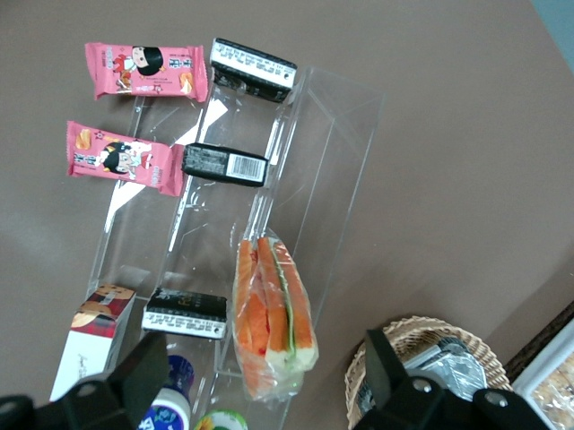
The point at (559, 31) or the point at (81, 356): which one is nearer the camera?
point at (81, 356)

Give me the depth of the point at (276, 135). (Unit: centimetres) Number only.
44.9

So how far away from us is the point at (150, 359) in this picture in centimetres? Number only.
12.2

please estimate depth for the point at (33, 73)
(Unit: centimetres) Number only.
39.8

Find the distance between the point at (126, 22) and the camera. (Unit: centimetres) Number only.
40.7

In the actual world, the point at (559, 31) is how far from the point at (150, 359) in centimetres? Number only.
65.7

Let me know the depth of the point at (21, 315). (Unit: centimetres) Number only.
42.4

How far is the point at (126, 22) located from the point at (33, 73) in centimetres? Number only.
12.3

